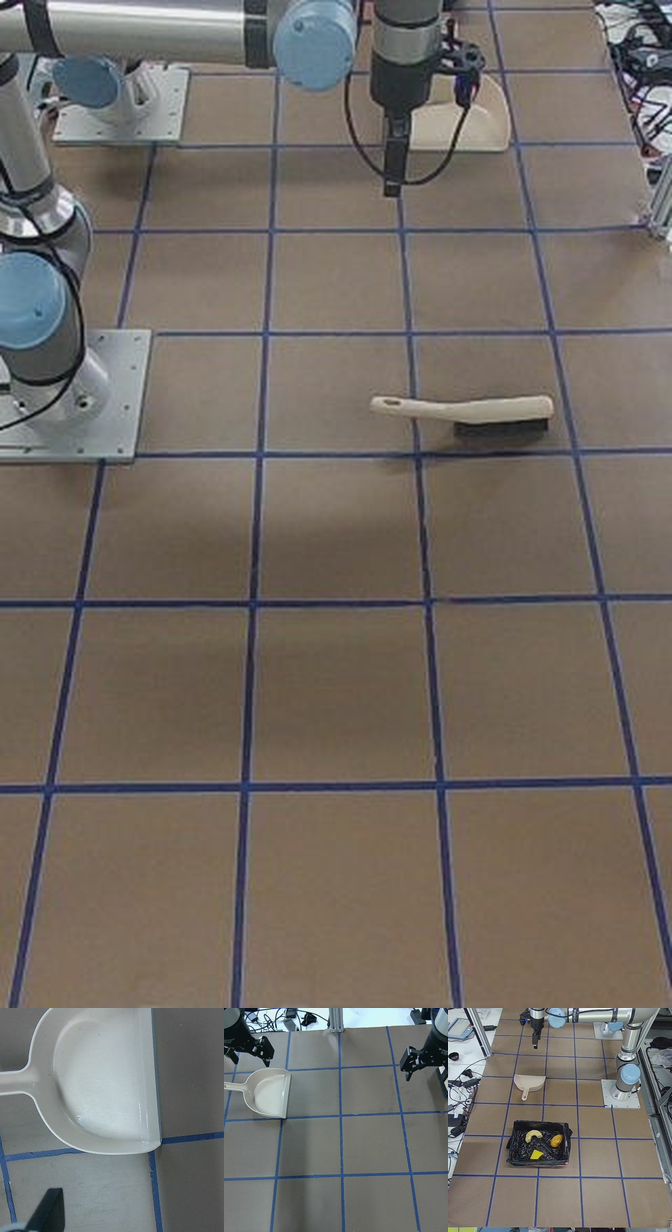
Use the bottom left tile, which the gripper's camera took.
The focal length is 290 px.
<question>Please tell me the depth of the dustpan at 107,1081 as seen from the camera. Roughly is fine.</question>
<answer>I'd say 17 inches.</answer>
<question>Tell me the distance from the viewpoint to the surface at 188,1017. Roughly is fine.</question>
<answer>Maybe 17 inches.</answer>
<question>How far does the surface at 163,1117 lie from the point of view of this shot? Roughly is fine.</question>
<answer>Somewhere near 17 inches.</answer>
<question>How far into the scene is the surface at 23,1138, counting from the camera? Roughly is fine.</question>
<answer>Maybe 18 inches.</answer>
<question>Compute the norm of the vector from the dustpan at 107,1081 to the surface at 70,1089. Roughly is fine.</question>
<answer>Straight line: 2 inches.</answer>
<question>Guess how far the surface at 97,1126 is from the lens. Roughly is fine.</question>
<answer>17 inches.</answer>
<question>Judging from the image, how far is the surface at 23,1138 from the surface at 97,1126? Roughly is fine.</question>
<answer>Close to 5 inches.</answer>
